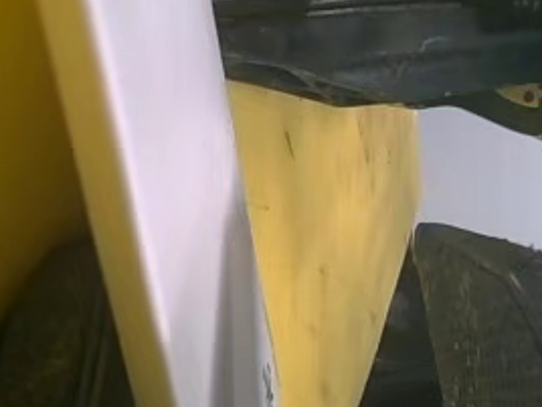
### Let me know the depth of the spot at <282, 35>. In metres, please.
0.112

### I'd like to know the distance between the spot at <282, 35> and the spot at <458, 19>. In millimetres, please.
33

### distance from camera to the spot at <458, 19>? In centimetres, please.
12.9

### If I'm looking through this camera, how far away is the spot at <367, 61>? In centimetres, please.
12.1

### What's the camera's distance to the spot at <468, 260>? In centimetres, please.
8.6

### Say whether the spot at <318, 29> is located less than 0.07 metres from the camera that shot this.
No

